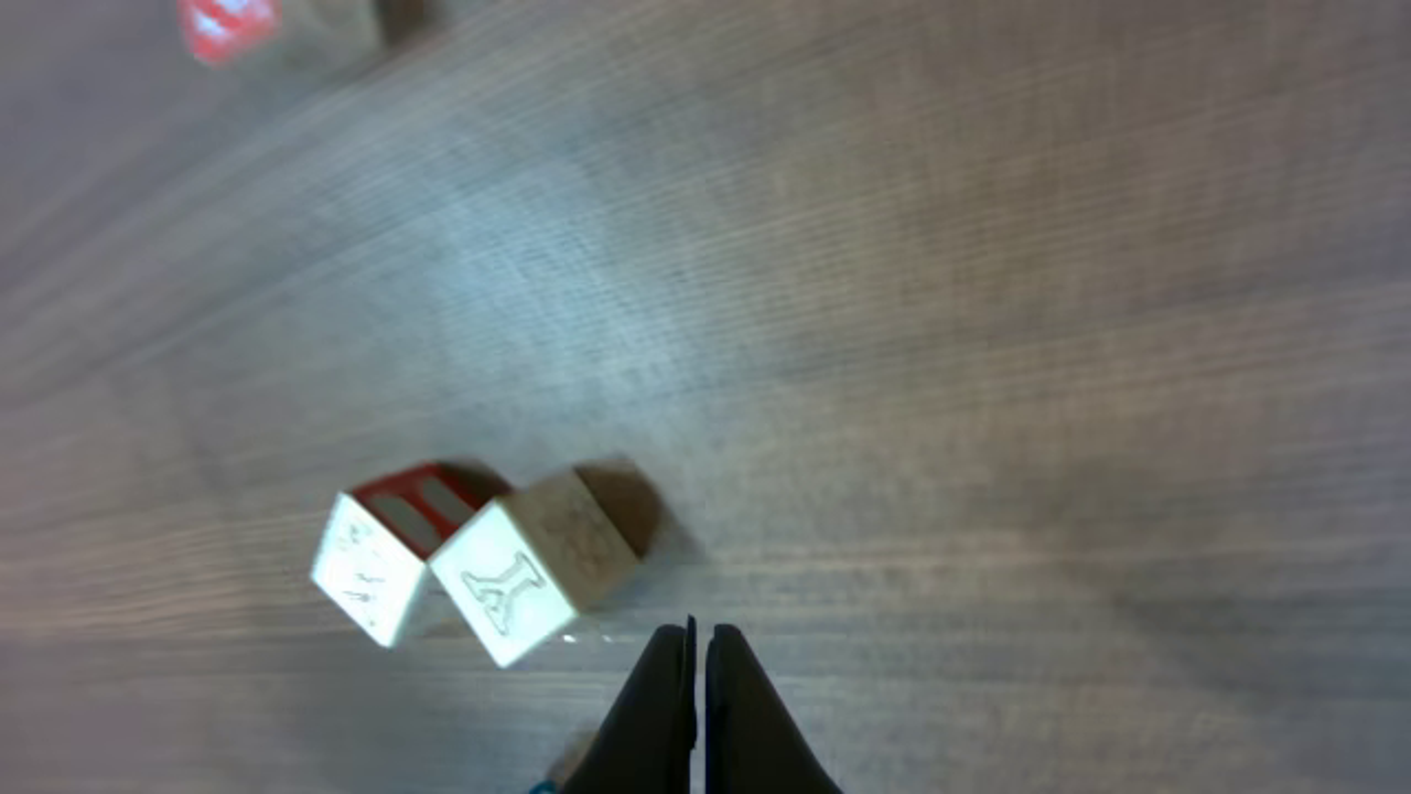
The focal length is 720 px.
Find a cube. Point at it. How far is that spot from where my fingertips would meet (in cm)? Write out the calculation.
Where the fingertips would meet: at (697, 657), depth ~ 9.5 cm
Cube: at (532, 563), depth ~ 15.4 cm
Ahead = object depth - fingertip depth = 15.4 - 9.5 = 5.9 cm
Right of the fingertips ~ -3.6 cm
Down from the fingertips ~ 0.1 cm
Distance = sqrt(ahead**2 + right**2 + down**2) = sqrt(5.9**2 + (-3.6)**2 + 0.1**2) = 6.9 cm
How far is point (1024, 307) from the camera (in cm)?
13.3
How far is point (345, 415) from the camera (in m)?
0.21
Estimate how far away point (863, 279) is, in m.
0.14
